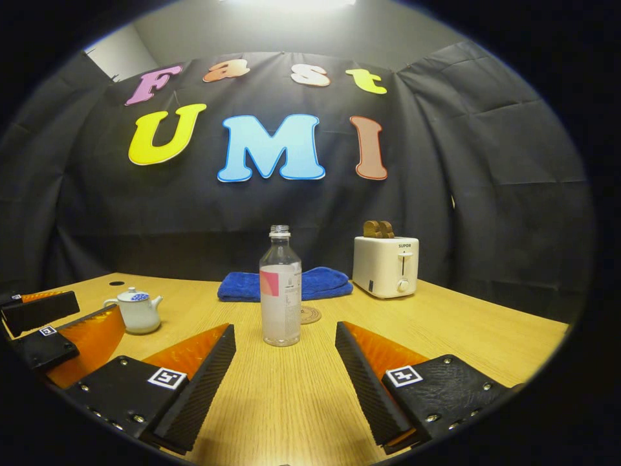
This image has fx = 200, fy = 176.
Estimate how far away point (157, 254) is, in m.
0.627
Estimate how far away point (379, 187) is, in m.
0.698
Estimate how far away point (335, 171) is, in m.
0.670
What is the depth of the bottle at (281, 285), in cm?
25.9
